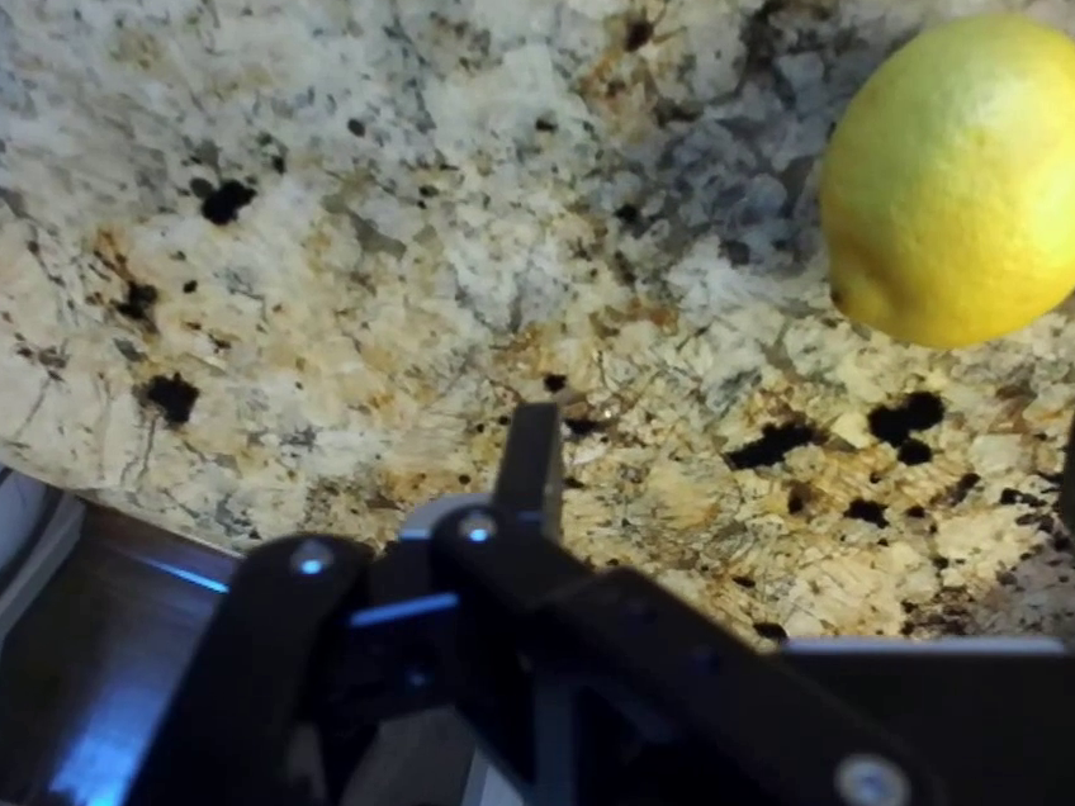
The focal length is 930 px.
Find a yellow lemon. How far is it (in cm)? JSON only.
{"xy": [978, 160], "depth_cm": 17.1}
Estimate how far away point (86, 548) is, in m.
1.79
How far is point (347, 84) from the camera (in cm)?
23.0
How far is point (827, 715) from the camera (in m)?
0.07
